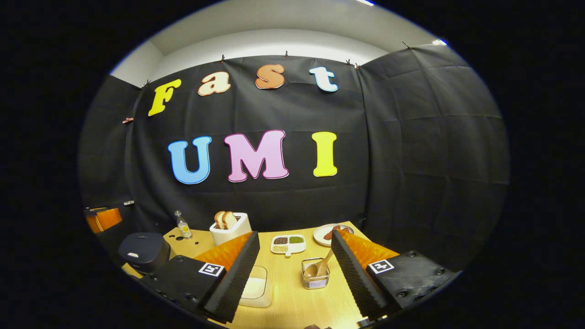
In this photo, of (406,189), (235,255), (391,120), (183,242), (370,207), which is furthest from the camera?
(370,207)

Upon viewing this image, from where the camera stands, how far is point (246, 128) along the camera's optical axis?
789 mm

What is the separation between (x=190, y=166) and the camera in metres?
0.725

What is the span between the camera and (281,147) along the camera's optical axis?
85.5 cm

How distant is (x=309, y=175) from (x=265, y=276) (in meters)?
0.692

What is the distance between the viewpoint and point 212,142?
0.751 meters

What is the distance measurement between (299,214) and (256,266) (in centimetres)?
50.4

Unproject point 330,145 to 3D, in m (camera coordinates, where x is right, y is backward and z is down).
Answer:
(0.245, -0.949, -0.168)

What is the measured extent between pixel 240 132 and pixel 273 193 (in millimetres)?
450

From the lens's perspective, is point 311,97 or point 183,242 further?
point 311,97

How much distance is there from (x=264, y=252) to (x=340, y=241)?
0.601 m

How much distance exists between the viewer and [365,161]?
1020 millimetres

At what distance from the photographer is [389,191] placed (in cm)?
86.1

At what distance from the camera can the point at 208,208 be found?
0.759m

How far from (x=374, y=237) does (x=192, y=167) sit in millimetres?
1399

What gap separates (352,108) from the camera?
102.2cm

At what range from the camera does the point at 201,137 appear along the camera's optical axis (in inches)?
28.70

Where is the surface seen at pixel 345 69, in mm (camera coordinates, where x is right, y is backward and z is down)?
(508, -1047, -1087)

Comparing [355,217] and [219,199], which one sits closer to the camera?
[219,199]

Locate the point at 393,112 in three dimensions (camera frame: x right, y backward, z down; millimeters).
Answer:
(745, -832, -470)

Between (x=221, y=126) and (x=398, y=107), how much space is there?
122.4 cm

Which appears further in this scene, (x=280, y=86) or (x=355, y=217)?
(x=355, y=217)

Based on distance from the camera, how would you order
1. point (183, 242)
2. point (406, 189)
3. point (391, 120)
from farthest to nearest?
1. point (391, 120)
2. point (406, 189)
3. point (183, 242)
